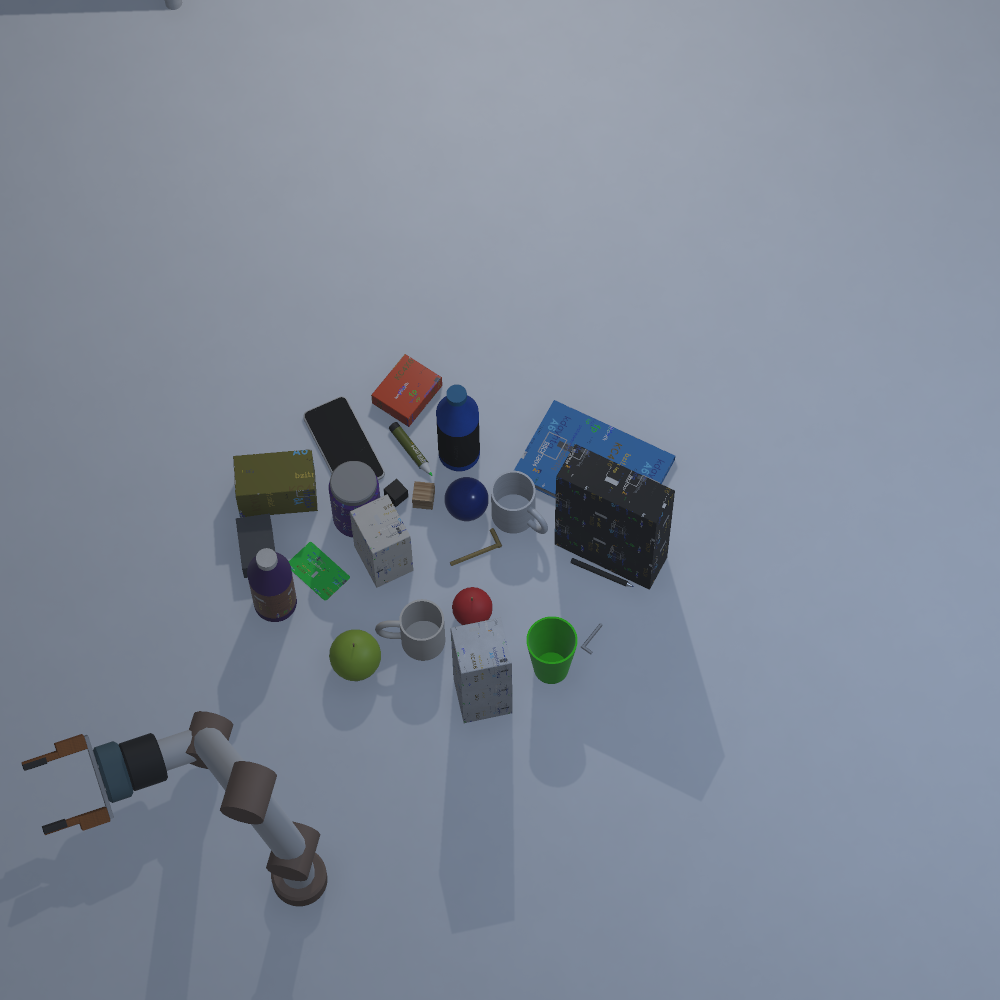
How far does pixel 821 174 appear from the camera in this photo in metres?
4.561

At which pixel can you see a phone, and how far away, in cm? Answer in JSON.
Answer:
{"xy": [341, 435], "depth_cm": 436.4}

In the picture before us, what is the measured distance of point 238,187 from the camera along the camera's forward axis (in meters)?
4.558

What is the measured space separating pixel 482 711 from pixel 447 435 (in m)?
0.416

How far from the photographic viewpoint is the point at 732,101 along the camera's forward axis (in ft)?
15.156

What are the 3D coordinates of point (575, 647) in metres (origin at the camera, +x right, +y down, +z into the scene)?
(0.108, 0.212, 4.107)

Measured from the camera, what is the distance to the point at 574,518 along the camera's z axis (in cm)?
417.2

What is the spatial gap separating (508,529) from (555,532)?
0.080m

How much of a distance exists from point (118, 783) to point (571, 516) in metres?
0.757

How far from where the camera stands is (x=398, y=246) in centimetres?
451.1

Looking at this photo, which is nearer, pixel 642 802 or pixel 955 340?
pixel 642 802

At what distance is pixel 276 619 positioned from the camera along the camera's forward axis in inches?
166.78

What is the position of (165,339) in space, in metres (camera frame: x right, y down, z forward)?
(-0.520, -0.249, 4.445)

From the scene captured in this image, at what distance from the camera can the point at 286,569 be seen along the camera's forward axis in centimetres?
414.4

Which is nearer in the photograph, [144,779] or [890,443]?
[144,779]

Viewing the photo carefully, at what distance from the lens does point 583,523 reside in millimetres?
4172

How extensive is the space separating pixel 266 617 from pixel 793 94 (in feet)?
4.036

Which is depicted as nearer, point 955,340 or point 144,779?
point 144,779

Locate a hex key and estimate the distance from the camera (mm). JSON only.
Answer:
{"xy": [481, 551], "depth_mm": 4284}
